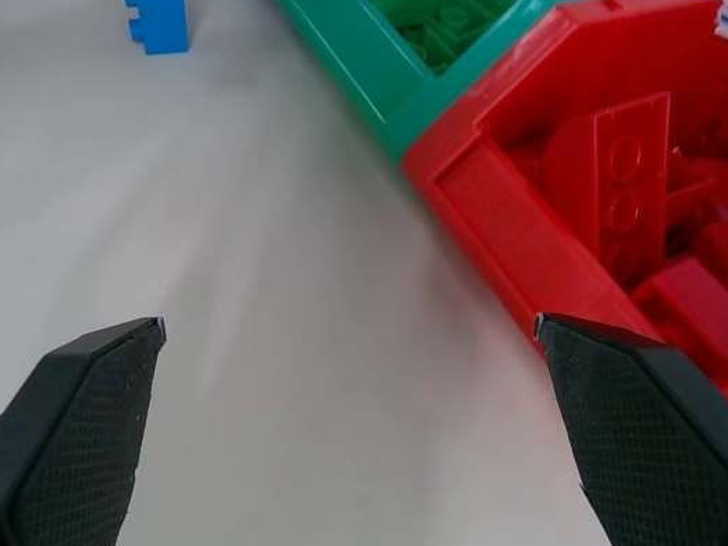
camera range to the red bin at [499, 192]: 17 cm
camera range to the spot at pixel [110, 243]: 18 cm
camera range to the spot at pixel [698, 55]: 21 cm
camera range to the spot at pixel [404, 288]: 19 cm
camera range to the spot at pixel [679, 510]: 7 cm
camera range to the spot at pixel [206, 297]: 18 cm
